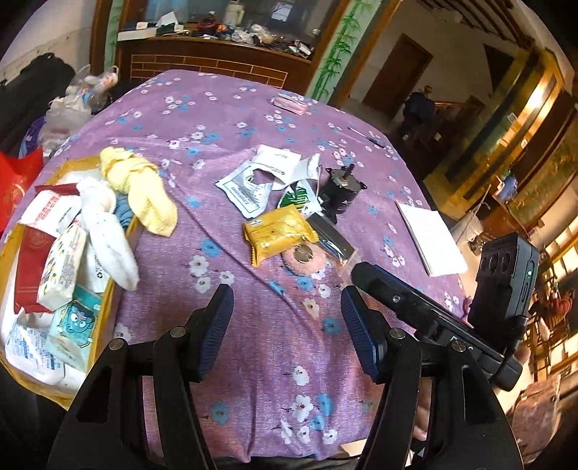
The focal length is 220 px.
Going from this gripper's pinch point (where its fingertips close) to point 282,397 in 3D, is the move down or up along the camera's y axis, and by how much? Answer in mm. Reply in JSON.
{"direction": "down", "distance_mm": 121}

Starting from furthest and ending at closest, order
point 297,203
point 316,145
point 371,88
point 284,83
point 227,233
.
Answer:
point 371,88 > point 284,83 > point 316,145 > point 297,203 > point 227,233

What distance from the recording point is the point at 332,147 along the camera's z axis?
1.649 ft

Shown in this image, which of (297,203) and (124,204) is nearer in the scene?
(124,204)

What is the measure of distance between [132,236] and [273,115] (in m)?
0.468

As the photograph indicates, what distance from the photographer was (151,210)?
0.209 meters

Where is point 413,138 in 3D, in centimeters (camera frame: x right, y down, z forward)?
(188.3, -146.1, 268.8)

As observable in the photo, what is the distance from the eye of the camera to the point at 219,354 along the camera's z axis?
0.188 meters

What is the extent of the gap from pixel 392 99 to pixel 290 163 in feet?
15.692

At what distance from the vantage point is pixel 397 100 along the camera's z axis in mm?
3608

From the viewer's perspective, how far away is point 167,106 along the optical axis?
40.2 centimetres

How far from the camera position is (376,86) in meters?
3.519

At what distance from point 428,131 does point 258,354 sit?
3630 millimetres

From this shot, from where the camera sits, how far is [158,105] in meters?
0.394

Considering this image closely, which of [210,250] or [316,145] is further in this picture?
[316,145]

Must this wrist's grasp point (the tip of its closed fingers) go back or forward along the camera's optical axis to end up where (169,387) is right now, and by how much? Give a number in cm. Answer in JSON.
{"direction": "back", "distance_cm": 8.1}

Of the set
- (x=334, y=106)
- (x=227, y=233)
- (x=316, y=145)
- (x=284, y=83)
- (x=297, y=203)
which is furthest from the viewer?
(x=334, y=106)

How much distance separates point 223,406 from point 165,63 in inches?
57.03

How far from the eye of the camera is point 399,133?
285.4 centimetres

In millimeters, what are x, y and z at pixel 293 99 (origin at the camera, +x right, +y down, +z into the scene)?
(22, -432, 606)

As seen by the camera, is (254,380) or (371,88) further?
(371,88)

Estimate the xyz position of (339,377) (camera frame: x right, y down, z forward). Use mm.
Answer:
(58, 155, 206)

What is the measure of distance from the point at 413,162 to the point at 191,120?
2.748 m

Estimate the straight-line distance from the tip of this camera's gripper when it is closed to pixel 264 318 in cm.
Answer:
11.2

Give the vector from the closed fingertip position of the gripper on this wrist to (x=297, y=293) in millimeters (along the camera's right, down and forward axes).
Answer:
(14, 33, 128)

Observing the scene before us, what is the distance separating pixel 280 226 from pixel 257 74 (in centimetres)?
115.4

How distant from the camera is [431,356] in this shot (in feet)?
0.208
